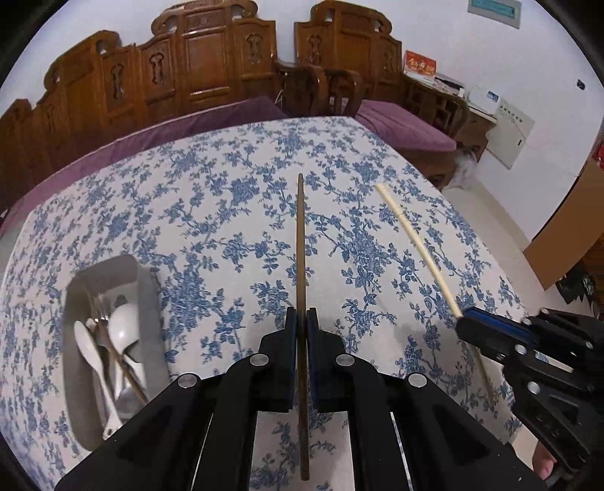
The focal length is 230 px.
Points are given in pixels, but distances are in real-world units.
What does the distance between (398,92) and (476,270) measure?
138.3 centimetres

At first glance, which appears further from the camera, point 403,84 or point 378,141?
point 403,84

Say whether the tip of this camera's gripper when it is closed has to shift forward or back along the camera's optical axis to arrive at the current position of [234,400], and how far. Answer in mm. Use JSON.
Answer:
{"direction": "back", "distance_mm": 72}

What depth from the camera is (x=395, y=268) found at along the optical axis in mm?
284

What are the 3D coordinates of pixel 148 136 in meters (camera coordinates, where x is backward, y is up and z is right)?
(-0.722, 0.505, -0.645)

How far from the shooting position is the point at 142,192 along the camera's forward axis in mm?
346

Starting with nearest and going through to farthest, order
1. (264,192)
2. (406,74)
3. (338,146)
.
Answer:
(264,192)
(338,146)
(406,74)

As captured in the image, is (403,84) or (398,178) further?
(403,84)

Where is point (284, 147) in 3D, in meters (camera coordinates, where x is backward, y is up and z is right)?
(-0.443, 0.228, -0.036)

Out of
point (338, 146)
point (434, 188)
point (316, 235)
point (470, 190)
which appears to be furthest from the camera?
point (470, 190)

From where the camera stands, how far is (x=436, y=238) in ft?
1.056

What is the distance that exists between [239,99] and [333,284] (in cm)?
108.9

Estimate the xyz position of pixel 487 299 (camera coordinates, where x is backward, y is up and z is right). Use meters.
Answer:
(-0.262, -0.063, 0.277)

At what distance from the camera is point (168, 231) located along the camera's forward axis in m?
0.295

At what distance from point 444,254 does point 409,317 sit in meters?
0.131

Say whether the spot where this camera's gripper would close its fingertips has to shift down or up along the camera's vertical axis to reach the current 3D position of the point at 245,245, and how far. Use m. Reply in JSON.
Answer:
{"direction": "up", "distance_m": 0.049}

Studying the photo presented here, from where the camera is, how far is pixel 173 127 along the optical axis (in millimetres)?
759

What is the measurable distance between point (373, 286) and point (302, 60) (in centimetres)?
122.4

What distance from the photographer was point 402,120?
873 millimetres

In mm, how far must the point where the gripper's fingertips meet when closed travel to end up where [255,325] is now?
117

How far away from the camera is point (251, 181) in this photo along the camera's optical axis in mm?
369

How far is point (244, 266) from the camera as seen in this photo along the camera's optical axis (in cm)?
27.1

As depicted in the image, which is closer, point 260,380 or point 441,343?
point 260,380

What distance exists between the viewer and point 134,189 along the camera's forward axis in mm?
352

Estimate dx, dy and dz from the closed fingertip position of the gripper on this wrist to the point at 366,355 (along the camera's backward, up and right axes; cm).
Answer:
(-8.7, -6.6, 6.6)

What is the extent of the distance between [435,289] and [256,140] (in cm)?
44.9

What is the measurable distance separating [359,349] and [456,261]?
0.214 m
